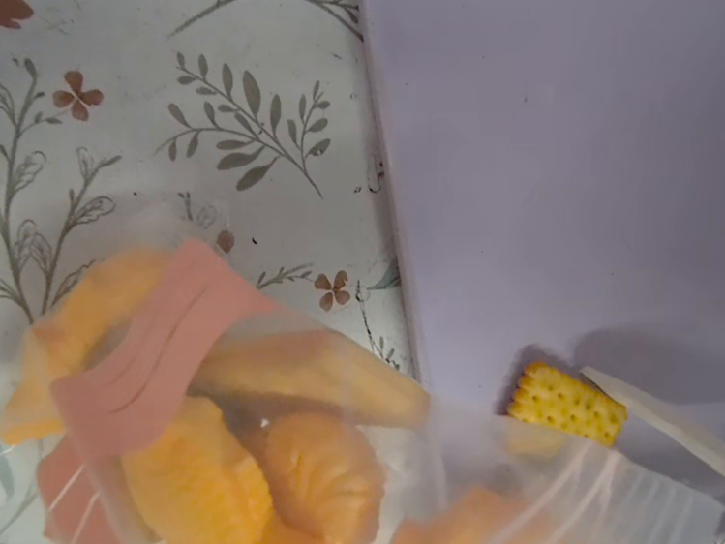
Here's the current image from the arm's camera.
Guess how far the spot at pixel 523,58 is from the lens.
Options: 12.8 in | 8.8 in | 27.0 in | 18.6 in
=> 8.8 in
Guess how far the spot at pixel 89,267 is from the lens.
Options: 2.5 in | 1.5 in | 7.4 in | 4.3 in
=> 7.4 in
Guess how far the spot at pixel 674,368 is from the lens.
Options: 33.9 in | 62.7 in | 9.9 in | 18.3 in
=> 9.9 in
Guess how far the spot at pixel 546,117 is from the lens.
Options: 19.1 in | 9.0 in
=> 9.0 in
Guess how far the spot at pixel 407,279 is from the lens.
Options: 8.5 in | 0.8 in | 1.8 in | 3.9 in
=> 8.5 in
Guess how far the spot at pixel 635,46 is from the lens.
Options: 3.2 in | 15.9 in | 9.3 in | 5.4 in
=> 9.3 in
